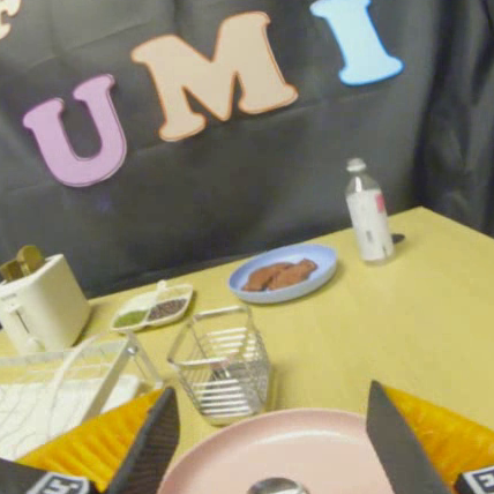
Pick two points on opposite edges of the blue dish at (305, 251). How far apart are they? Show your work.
Real size: about 19.5 cm
Edges: (231, 289), (336, 259)
Apparent size = sqrt((336 - 231)^2 + (289 - 259)^2) = 109 px
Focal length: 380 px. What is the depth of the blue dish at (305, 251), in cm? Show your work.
Depth = focal length * real size / apparent size = 380 * 19.5 / 109 = 68.0 cm
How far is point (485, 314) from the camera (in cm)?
40.7
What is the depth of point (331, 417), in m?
0.292
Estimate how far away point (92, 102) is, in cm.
84.4
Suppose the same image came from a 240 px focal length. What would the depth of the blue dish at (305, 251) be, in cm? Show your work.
Depth = focal length * real size / apparent size = 240 * 19.5 / 109 = 42.9 cm
